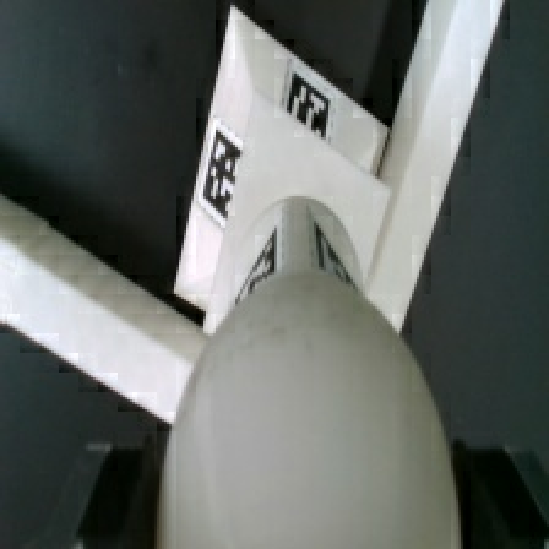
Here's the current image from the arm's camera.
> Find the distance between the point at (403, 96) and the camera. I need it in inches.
7.4 inches
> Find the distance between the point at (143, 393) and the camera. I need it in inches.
7.0 inches
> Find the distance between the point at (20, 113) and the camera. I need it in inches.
7.2 inches
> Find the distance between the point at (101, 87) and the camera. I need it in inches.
7.3 inches
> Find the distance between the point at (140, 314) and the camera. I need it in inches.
7.1 inches
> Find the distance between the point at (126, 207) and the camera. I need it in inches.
7.7 inches
